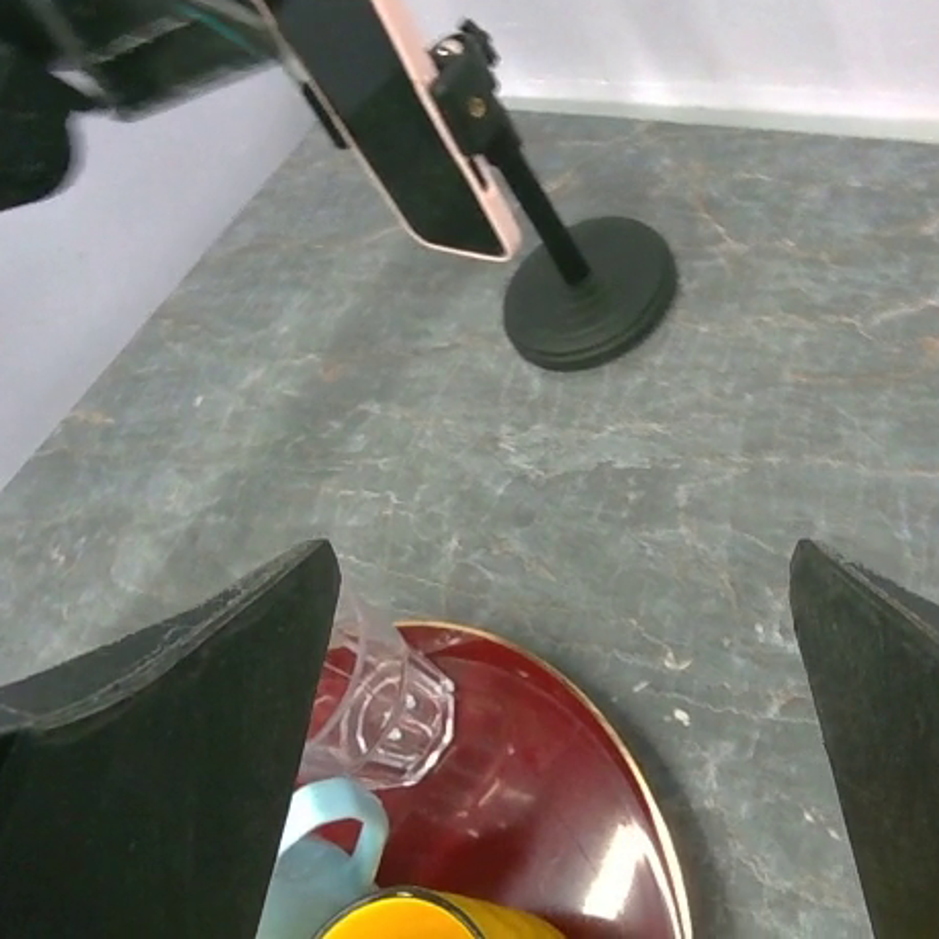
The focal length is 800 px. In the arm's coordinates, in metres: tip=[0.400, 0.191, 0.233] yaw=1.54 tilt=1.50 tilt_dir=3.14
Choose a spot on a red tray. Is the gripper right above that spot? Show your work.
Red tray: pixel (539, 817)
Spot straight below the gripper: (771, 804)
Offset right in the image ≈ -0.099 m
Offset up in the image ≈ 0.004 m
Image right, in the arm's axes = (cos(yaw), sin(yaw)) = (cos(1.54), sin(1.54)) = (0.031, 1.000)
Image up, in the arm's axes = (-sin(yaw), cos(yaw)) = (-1.000, 0.031)
Move = offset right * image right + offset up * image up = -0.099 * (0.031, 1.000) + 0.004 * (-1.000, 0.031) = (-0.007, -0.099) m
Target = tip + move = (0.400, 0.191) + (-0.007, -0.099) = (0.393, 0.092) m
Distance to move = sqrt((-0.007)^2 + (-0.099)^2) = 0.099 m
Lined up (within 0.02 m)? 0.099 >= 0.02, so no
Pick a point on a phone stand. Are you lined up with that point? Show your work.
Phone stand: pixel (588, 295)
Spot straight below the gripper: (771, 804)
Offset right in the image ≈ -0.061 m
Offset up in the image ≈ 0.284 m
Image right, in the arm's axes = (cos(yaw), sin(yaw)) = (cos(1.54), sin(1.54)) = (0.031, 1.000)
Image up, in the arm's axes = (-sin(yaw), cos(yaw)) = (-1.000, 0.031)
Move = offset right * image right + offset up * image up = -0.061 * (0.031, 1.000) + 0.284 * (-1.000, 0.031) = (-0.286, -0.052) m
Target = tip + move = (0.400, 0.191) + (-0.286, -0.052) = (0.114, 0.139) m
Distance to move = sqrt((-0.286)^2 + (-0.052)^2) = 0.291 m
Lined up (within 0.02 m)? 0.291 >= 0.02, so no
